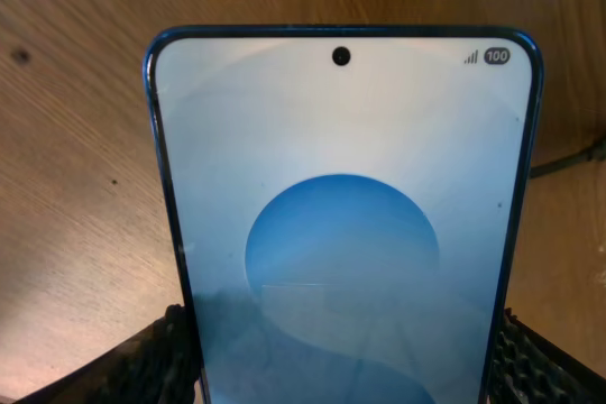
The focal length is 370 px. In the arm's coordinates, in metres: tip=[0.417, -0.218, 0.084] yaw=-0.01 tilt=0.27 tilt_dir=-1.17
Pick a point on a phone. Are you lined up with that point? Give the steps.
Phone: at (345, 132)
Spot straight below the gripper: (348, 331)
Gap right in the image ≈ 0.000 m
Gap up in the image ≈ 0.052 m
Image right, in the arm's axes = (cos(yaw), sin(yaw)) = (cos(-0.01), sin(-0.01)) = (1.000, -0.010)
Image up, in the arm's axes = (-sin(yaw), cos(yaw)) = (0.010, 1.000)
Move = gap right · image right + gap up · image up = 0.000 · (1.000, -0.010) + 0.052 · (0.010, 1.000) = (0.001, 0.052) m
Goal = tip + move = (0.417, -0.218) + (0.001, 0.052) = (0.418, -0.166) m
Length of the move = √(0.001² + 0.052²) = 0.052 m
Lined up (within 0.02 m)? 0.052 ≥ 0.02, so no
